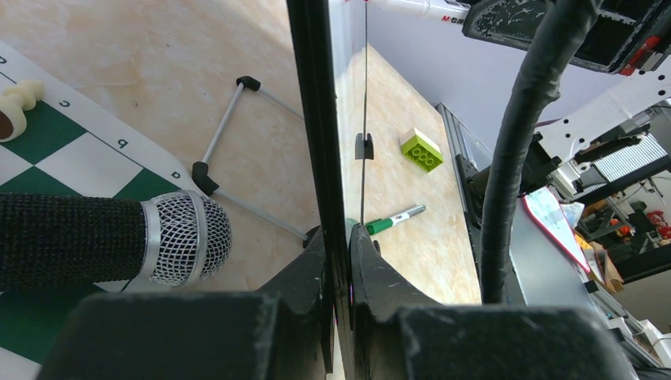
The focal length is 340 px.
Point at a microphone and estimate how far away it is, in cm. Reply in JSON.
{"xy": [75, 239], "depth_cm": 13.9}
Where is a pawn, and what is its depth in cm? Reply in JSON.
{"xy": [21, 95], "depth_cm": 17.9}
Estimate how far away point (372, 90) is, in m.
0.589
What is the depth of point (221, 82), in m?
0.319
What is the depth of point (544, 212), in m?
0.961
